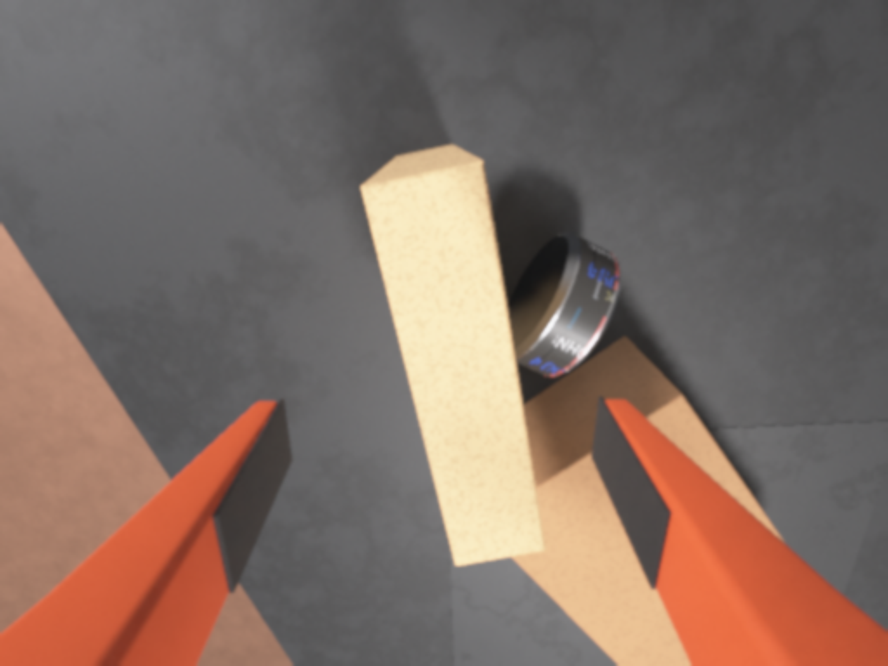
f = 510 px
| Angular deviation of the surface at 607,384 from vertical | 0° |
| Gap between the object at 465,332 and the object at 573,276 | 6 mm |
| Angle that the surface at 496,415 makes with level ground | 0° |
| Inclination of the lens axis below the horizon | 68° |
